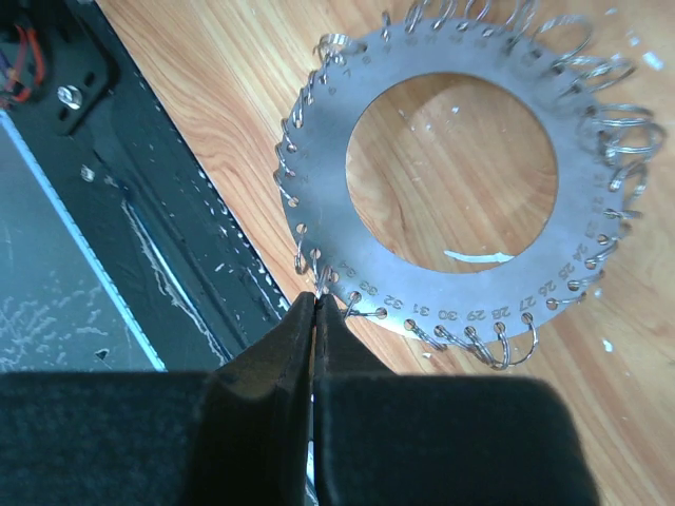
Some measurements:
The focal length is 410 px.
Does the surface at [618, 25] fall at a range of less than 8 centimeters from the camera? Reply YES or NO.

NO

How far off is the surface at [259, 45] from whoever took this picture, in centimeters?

22.6

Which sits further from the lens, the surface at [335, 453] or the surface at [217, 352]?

surface at [217, 352]

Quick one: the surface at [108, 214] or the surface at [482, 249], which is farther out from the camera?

surface at [108, 214]

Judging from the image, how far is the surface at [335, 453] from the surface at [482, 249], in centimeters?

19.0

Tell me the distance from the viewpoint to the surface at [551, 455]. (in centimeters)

3.0

